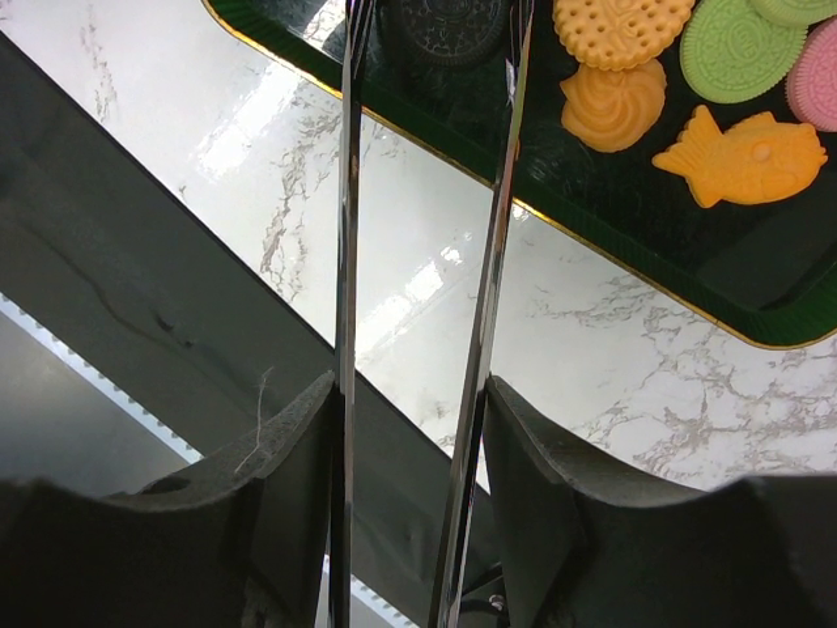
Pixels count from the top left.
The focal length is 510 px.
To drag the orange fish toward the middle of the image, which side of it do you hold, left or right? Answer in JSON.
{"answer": "left"}

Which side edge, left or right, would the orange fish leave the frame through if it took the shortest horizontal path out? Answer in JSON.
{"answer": "right"}

